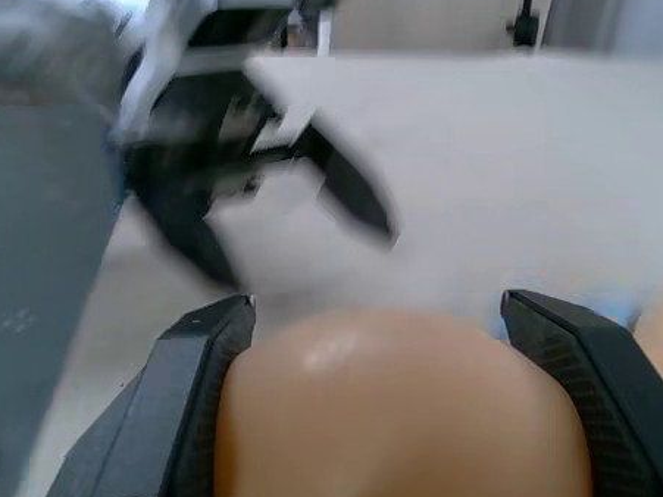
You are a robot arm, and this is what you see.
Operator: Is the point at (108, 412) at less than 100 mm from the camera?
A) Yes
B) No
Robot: A
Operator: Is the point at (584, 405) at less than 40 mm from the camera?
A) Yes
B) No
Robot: B
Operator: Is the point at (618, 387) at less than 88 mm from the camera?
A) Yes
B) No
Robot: A
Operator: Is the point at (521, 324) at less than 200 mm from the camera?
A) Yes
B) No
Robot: A
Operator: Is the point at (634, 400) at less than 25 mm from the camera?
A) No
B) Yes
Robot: A
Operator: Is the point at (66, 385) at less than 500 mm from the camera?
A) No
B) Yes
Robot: B
